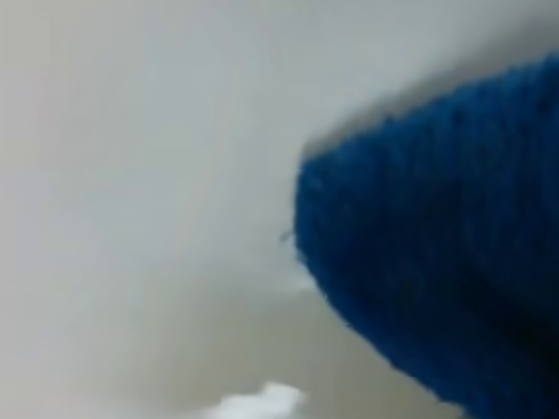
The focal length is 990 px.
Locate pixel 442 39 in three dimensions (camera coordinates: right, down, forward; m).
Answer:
(0.019, -0.020, 0.114)

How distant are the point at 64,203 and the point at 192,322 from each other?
0.022 meters

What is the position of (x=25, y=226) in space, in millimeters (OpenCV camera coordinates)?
(-30, 2, 120)

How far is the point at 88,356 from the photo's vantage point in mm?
126

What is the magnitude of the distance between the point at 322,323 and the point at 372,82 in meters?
0.032

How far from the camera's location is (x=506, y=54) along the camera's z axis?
115mm

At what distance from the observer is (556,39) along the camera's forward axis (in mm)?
115

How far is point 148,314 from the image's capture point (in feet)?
0.409

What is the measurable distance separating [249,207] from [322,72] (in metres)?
0.019

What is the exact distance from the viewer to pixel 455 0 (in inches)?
4.43

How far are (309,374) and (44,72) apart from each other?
49 mm

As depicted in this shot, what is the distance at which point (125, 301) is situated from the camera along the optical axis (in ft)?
0.406

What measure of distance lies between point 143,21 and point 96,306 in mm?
35

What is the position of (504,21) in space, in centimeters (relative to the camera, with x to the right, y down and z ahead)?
(2.6, -2.2, 11.4)

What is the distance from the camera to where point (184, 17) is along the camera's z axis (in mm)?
114

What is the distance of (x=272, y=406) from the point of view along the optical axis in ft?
0.420

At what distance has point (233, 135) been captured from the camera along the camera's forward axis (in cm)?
11.7
